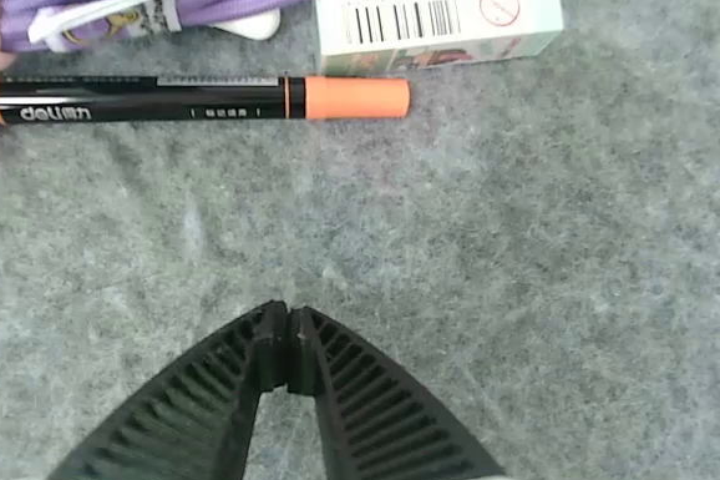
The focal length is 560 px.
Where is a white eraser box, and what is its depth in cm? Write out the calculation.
Pixel: (440, 20)
Endpoints: (317, 36), (562, 8)
Span in the image = √((562 - 317)² + (36 - 8)²) = 247 px
Real span ≈ 6.2 cm
Depth = focal length · real span / span in the image = 560 · 6.2 / 247 = 14.1 cm
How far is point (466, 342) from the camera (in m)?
0.142
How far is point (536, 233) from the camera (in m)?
0.148
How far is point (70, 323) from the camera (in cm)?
13.4
